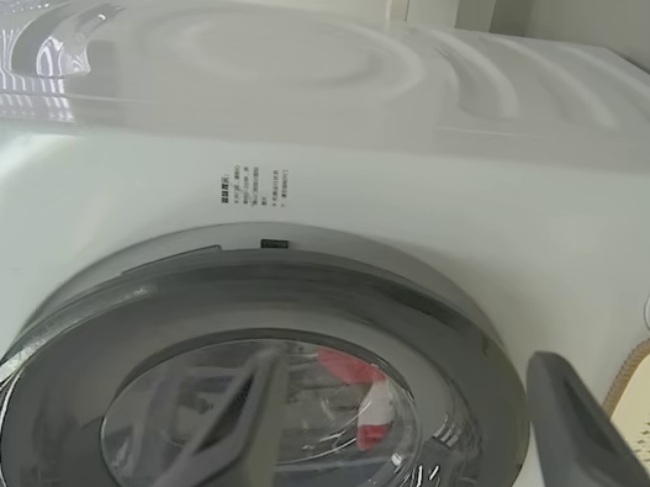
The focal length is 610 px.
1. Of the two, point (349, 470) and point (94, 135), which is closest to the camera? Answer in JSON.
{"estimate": "point (94, 135)"}
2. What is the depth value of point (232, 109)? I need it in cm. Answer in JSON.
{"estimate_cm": 47.4}
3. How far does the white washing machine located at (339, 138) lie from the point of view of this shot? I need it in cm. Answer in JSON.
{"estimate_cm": 44.5}
